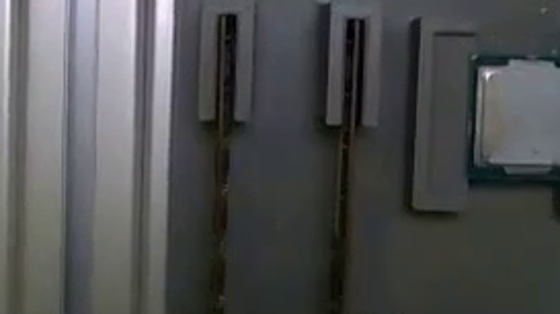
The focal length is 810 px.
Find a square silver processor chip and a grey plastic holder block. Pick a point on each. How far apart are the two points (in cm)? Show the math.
Square silver processor chip: at (530, 101), depth ≈ 23.6 cm
Grey plastic holder block: at (444, 46), depth ≈ 23.9 cm
Difference in the image plane ≈ 3.0 cm
Depth difference = 23.9 - 23.6 = 0.3 cm
Total distance = sqrt(difference in the image plane^2 + depth difference^2) = sqrt(3.0^2 + 0.3^2) = 3.0 cm
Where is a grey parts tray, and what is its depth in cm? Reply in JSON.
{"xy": [540, 296], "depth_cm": 25.1}
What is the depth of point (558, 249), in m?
0.250
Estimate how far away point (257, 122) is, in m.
0.246
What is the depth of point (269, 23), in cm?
24.5
